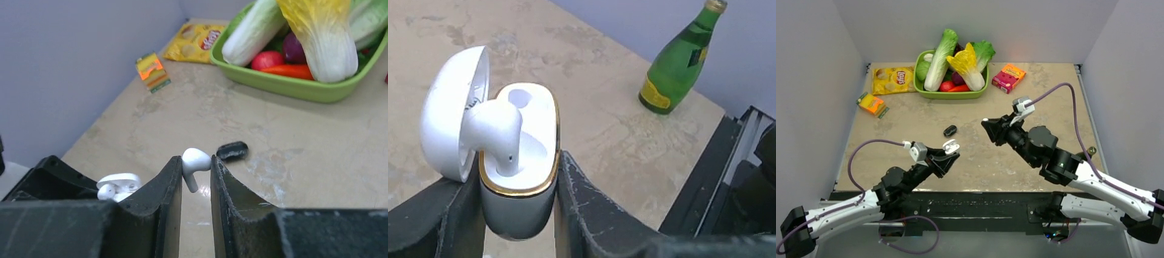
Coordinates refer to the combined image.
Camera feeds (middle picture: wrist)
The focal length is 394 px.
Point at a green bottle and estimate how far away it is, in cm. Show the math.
Location: (679, 58)
Edges: (668, 43), (702, 64)
Size in pixels = sqrt((702 - 668)^2 + (64 - 43)^2) = 40 px
True size ≈ 5.7 cm
Distance = focal length * true size / size in pixels = 394 * 5.7 / 40 = 56.1 cm
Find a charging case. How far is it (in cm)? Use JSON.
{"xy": [519, 199], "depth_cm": 10.2}
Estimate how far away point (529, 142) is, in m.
0.115
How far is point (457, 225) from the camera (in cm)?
8.3
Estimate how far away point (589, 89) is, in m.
0.605
